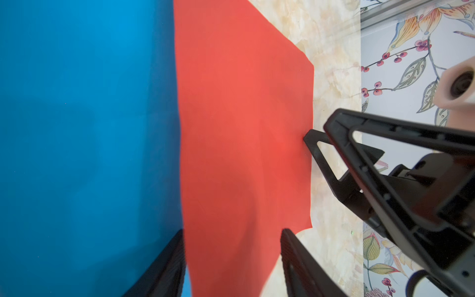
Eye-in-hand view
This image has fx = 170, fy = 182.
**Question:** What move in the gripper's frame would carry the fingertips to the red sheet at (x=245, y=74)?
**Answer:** right by 0.3 in, up by 3.0 in and forward by 3.0 in

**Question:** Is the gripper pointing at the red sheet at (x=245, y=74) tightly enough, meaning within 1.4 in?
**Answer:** no

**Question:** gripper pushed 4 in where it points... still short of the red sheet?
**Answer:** no

